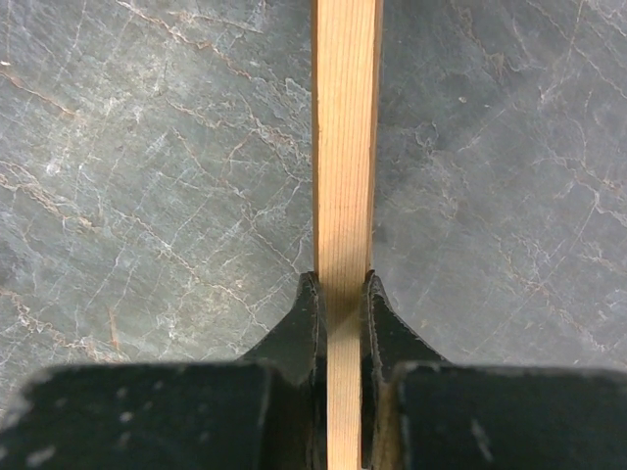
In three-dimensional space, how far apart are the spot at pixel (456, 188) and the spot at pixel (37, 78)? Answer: It's about 179 millimeters.
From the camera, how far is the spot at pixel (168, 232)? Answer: It's 193 millimeters away.
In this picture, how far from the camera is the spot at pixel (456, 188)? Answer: Looks like 193 millimeters.
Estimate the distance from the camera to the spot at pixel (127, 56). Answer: Somewhere near 174 millimeters.
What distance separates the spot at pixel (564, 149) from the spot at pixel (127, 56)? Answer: About 195 millimeters.
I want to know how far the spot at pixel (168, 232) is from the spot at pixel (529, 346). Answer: Roughly 191 millimeters in a straight line.
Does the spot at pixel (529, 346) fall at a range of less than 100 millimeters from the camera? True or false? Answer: False.
